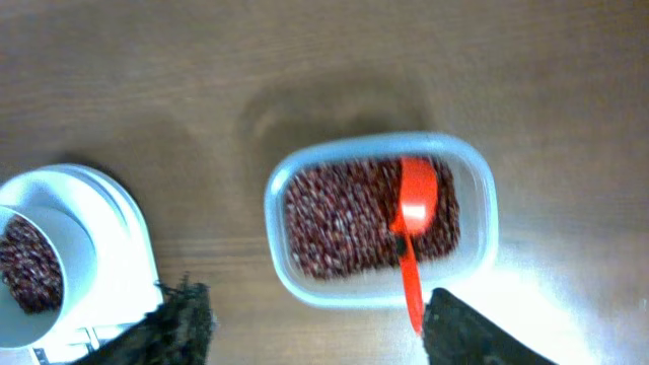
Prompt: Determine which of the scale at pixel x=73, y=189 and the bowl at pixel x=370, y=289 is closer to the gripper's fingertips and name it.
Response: bowl

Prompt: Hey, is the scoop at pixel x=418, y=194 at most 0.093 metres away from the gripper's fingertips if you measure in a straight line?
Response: No.

